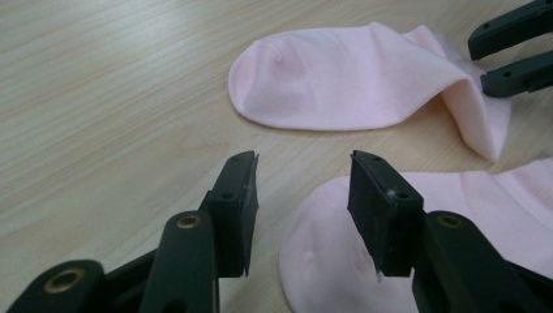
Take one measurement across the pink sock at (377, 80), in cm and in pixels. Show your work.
Actual size ~ 17.3 cm
Edges: (238, 59), (509, 101)
Size in the image = sqrt((509 - 238)**2 + (101 - 59)**2) = 274 px
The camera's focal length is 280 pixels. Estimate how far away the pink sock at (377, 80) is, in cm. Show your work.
Distance from the camera = focal length * actual size / size in the image = 280 * 17.3 / 274 = 17.7 cm
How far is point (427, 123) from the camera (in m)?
0.17
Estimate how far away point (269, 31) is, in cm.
19.0
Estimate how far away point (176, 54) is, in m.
0.17
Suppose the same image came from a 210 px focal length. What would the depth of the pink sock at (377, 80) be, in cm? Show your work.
Distance from the camera = focal length * actual size / size in the image = 210 * 17.3 / 274 = 13.3 cm
